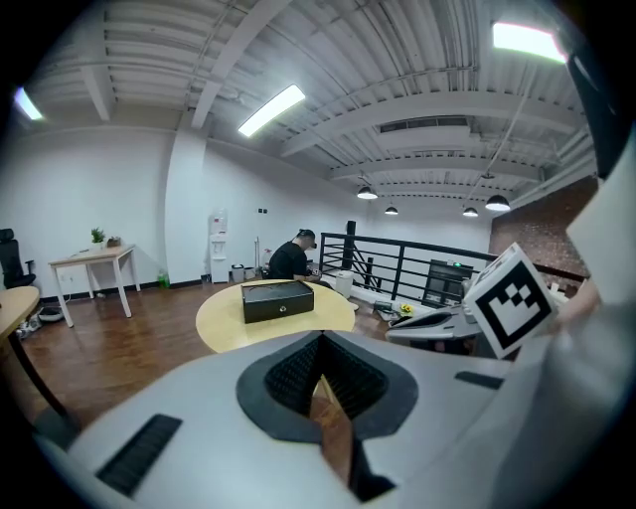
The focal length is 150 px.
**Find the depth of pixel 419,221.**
5.07 m.

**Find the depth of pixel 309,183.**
3.83 m.

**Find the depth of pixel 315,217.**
4.20 m.

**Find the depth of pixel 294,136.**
2.58 m.

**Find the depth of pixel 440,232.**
4.66 m.

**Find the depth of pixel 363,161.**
3.45 m.

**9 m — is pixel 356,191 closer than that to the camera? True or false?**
True.

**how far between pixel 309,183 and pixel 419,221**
4.33 m.

